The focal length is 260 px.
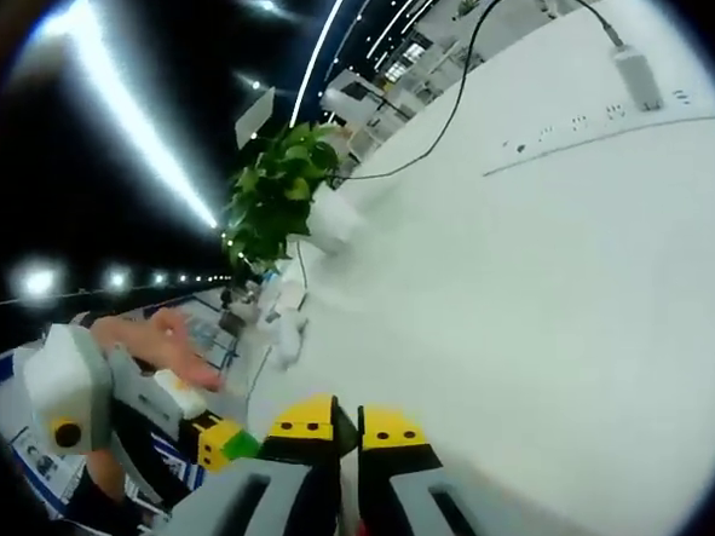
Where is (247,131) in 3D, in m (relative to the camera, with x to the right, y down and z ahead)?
(-1.845, -2.319, 3.579)

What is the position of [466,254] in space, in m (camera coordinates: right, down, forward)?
(0.095, -0.012, 0.210)

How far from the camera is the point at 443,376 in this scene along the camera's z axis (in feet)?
0.520

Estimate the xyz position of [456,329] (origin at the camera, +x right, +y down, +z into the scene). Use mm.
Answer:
(73, 45, 174)

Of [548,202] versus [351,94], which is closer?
[548,202]

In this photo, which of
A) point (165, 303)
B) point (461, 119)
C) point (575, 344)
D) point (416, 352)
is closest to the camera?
point (575, 344)

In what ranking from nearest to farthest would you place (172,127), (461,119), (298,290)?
(461,119), (298,290), (172,127)

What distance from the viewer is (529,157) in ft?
0.619

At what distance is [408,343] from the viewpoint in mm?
215

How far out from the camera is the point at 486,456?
0.094 meters

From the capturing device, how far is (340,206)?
2.042ft

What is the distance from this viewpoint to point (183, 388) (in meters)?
0.105

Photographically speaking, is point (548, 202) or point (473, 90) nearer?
point (548, 202)

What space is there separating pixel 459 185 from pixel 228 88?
3672 millimetres

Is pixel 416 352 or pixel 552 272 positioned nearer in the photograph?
pixel 552 272

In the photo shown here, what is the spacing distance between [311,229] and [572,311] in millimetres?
550

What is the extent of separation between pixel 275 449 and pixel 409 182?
482 millimetres

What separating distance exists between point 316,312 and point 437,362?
0.378 m

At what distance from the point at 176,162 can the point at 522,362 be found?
12.687 feet

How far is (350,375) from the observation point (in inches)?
10.50

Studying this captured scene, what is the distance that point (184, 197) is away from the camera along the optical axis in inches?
128.93

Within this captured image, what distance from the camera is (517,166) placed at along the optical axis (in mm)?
201

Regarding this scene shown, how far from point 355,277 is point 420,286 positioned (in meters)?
0.197
